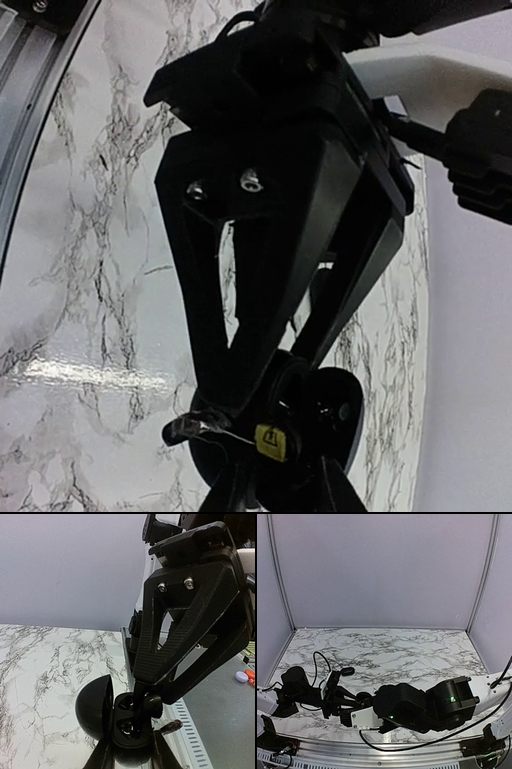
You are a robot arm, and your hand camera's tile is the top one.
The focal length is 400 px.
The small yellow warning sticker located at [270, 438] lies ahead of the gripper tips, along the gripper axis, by 7 mm.
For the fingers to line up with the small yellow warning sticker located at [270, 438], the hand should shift 3 mm left.
